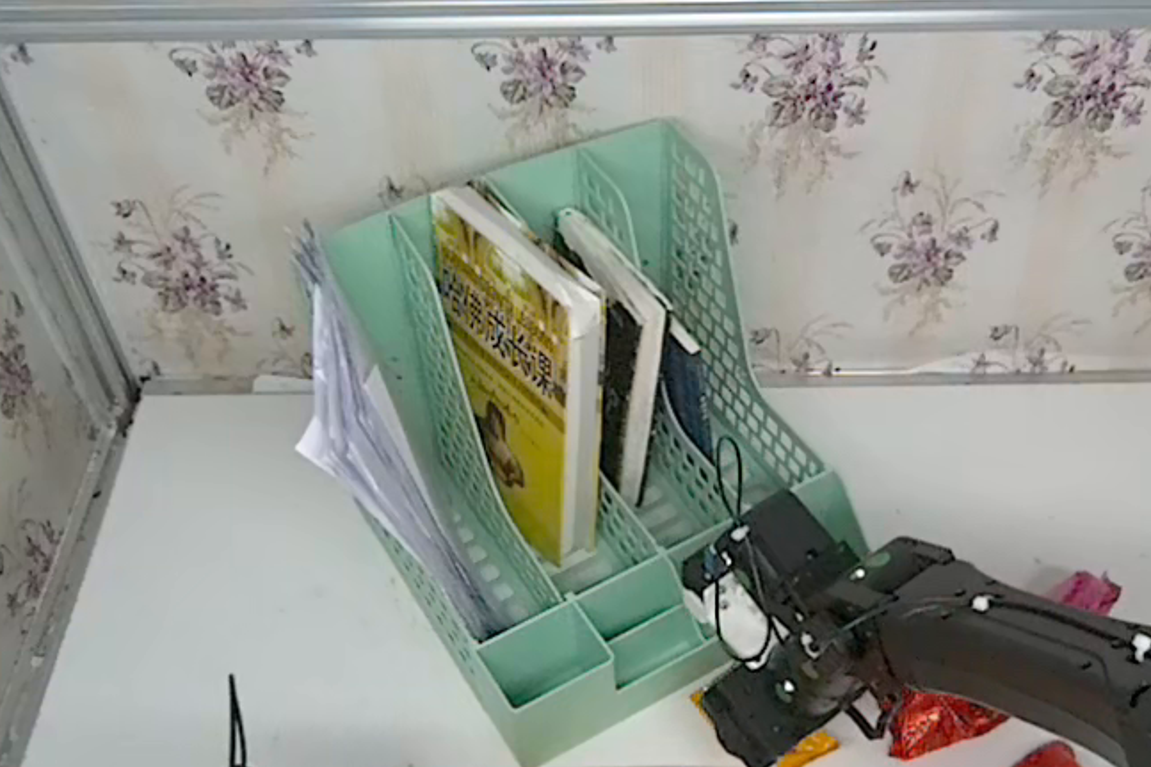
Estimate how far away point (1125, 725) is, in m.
0.55
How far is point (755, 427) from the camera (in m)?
1.14
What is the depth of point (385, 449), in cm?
82.8
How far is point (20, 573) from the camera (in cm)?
111.3
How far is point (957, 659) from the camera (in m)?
0.67
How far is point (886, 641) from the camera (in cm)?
70.1
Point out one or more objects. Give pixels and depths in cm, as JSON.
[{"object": "dark blue book", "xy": [689, 399], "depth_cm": 105.8}, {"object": "white paper stack", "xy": [347, 431], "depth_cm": 79.6}, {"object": "black white book", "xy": [632, 314], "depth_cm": 98.2}, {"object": "yellow cover book", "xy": [531, 330], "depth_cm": 94.6}]
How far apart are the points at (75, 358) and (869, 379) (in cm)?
74.6
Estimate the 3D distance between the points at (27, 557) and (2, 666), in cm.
10.1
